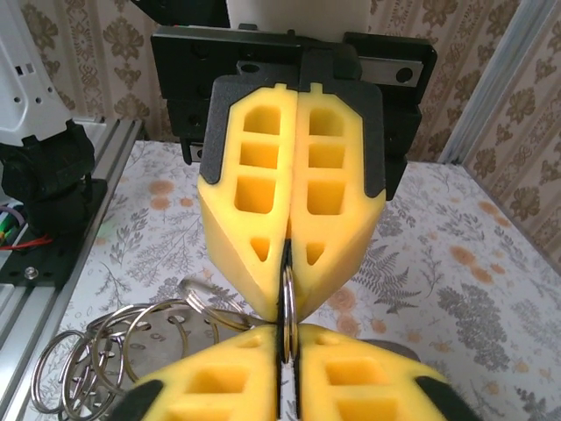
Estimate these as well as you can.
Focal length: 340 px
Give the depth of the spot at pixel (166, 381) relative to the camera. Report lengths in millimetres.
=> 63 millimetres
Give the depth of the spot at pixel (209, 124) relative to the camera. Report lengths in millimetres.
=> 98 millimetres
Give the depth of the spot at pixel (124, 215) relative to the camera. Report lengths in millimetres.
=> 496 millimetres
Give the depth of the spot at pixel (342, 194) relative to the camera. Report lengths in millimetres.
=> 95 millimetres
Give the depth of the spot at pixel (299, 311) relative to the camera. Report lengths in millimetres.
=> 86 millimetres
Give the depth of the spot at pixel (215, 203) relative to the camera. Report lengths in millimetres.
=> 89 millimetres
